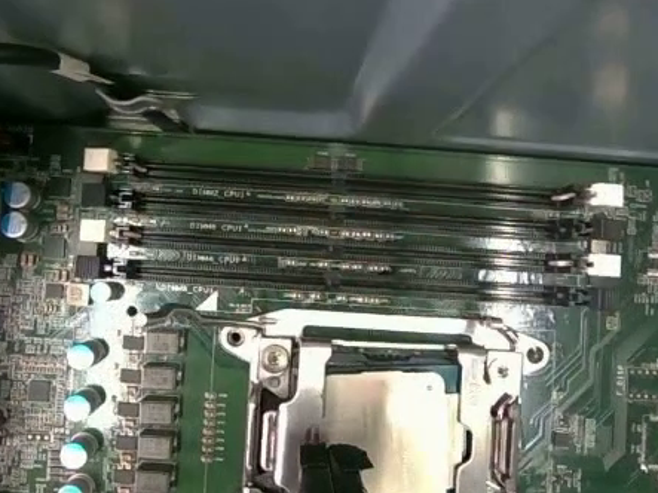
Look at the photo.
Input: Camera distance of the cpu cover near 268,392? No need to be exact. Don't use digits.
Output: eighteen centimetres
Input: Between the cpu cover near 268,392 and the spot at pixel 238,186, what's the distance? No need to be exact. Don't use digits.
Output: six centimetres
Input: What distance is the spot at pixel 238,186 from the camera at? No need to be exact. Don't use digits.
Output: eighteen centimetres
Input: Estimate depth: the spot at pixel 424,447. No need to be exact. Don't use digits.
Output: eighteen centimetres
Input: How far from the camera would you say the spot at pixel 652,308 is? No need to be exact. Don't use digits.
Output: nineteen centimetres
